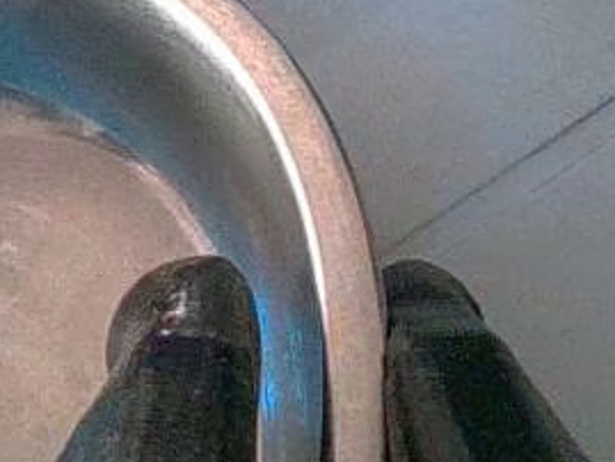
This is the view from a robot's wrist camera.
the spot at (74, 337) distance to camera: 5.1 in
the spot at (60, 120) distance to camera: 5.8 in
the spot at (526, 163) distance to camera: 4.6 in
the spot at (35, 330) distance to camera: 5.2 in
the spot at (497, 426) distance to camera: 2.7 in
